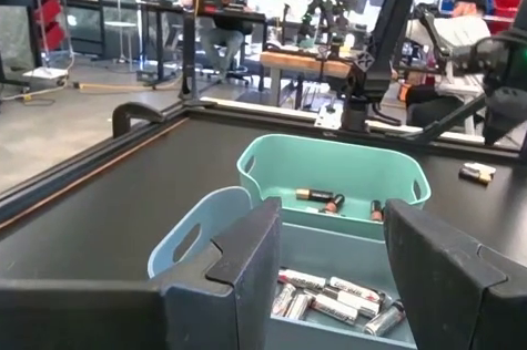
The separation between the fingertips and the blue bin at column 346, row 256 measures 25 centimetres.
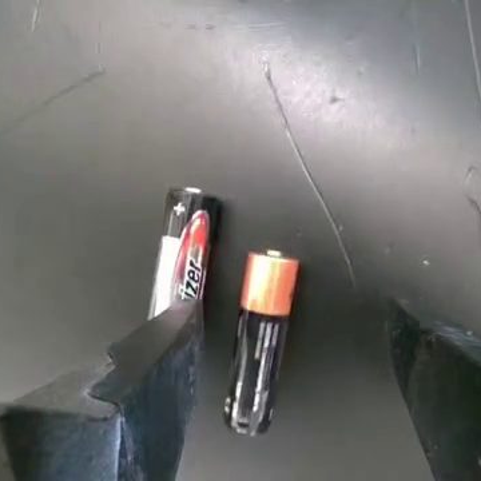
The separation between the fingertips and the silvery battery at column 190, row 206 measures 4 centimetres.
